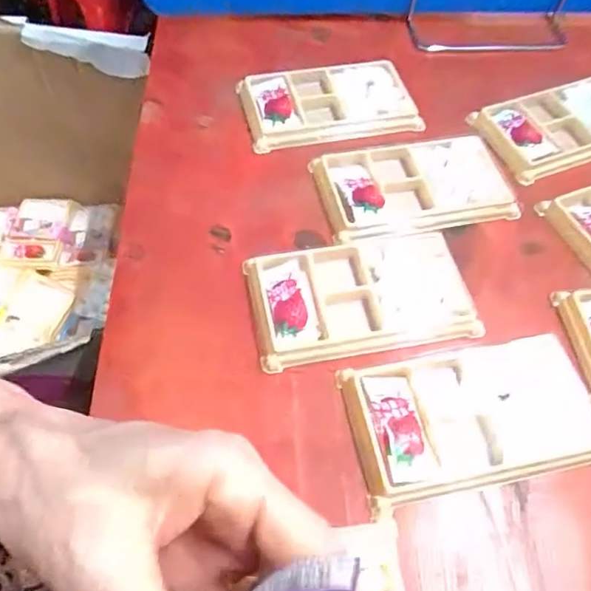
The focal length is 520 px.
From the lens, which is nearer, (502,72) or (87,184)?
(502,72)

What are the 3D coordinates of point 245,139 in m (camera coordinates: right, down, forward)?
(-0.039, -0.121, 0.411)

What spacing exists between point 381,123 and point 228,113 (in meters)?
0.124

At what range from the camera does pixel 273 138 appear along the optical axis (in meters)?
0.408

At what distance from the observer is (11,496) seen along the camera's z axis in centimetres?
14.2

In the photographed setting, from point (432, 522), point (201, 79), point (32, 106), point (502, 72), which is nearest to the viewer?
point (432, 522)

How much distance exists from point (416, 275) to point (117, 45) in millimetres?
434

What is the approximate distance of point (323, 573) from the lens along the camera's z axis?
0.135m

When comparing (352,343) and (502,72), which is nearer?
(352,343)

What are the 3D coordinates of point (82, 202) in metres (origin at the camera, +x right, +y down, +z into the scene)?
(-0.323, -0.142, 0.799)

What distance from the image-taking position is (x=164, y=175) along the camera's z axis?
1.266 feet

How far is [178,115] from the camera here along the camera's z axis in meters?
0.421

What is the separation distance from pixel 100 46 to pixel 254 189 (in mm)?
316

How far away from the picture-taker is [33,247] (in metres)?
0.695

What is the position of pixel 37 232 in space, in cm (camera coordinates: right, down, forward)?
(-35.4, -8.7, 72.2)

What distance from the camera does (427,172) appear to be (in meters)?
0.391

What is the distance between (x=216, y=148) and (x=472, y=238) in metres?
0.204

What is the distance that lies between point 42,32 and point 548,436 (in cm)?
61.7

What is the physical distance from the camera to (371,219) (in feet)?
1.186

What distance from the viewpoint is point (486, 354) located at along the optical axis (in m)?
0.313

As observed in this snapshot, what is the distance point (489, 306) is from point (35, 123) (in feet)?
2.034

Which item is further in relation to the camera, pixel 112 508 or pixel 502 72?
pixel 502 72

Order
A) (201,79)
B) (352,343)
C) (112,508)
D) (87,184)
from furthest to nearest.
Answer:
1. (87,184)
2. (201,79)
3. (352,343)
4. (112,508)
